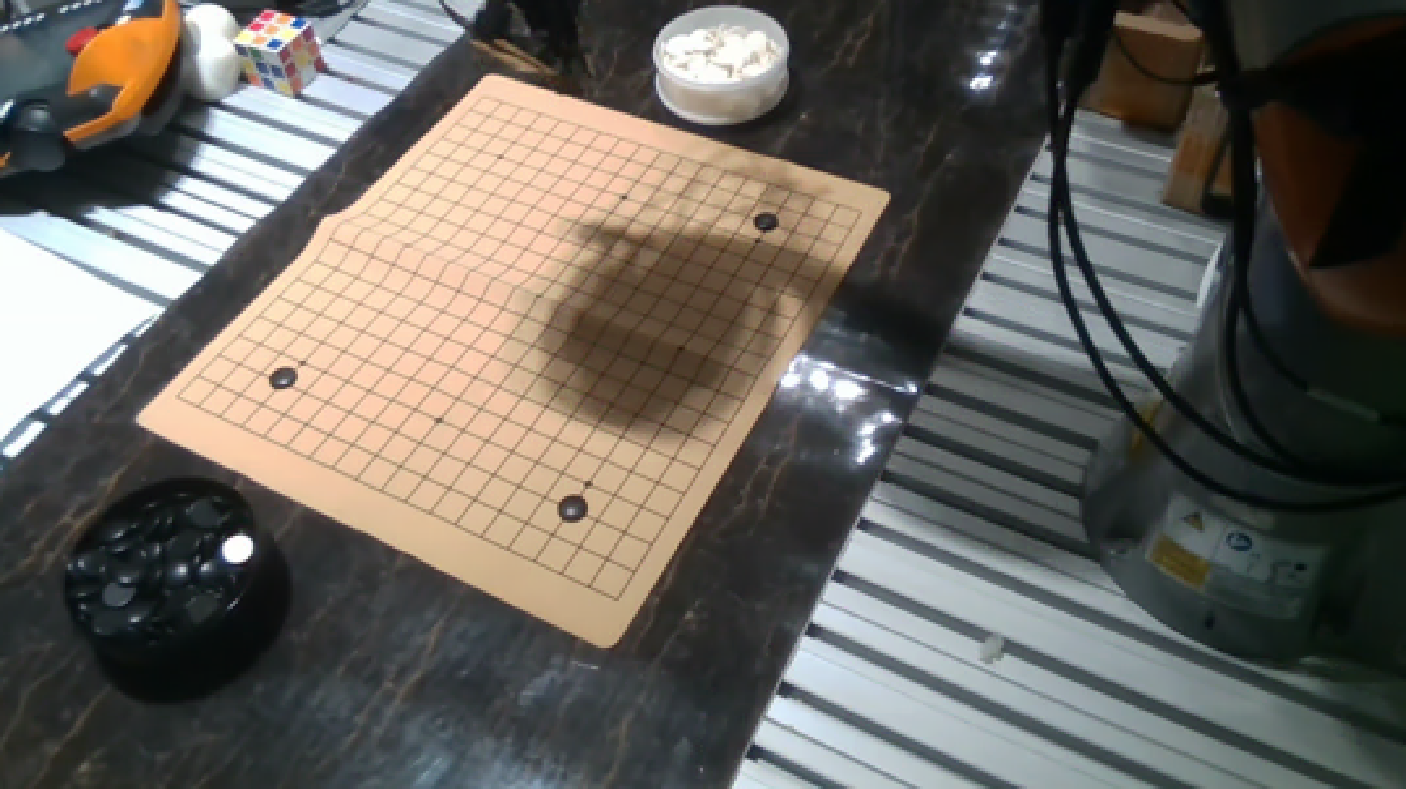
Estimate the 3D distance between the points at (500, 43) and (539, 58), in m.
0.04
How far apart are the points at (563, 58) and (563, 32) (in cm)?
2.2
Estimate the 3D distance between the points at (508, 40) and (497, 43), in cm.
0.7
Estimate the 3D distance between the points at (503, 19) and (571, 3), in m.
0.08
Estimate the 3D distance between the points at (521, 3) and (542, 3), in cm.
1.6
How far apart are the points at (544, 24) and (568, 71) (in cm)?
4.5
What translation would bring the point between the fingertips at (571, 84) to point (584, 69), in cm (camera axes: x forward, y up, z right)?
-0.6, 1.0, 1.0
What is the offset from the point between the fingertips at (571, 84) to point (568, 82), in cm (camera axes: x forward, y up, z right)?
-1.8, -0.2, 0.1
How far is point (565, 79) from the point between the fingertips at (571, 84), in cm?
2.2
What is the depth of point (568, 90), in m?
0.83
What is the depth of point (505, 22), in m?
0.76
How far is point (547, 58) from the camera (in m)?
0.79
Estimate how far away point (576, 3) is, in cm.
82.2
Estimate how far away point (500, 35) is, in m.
0.74
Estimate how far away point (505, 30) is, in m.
0.74
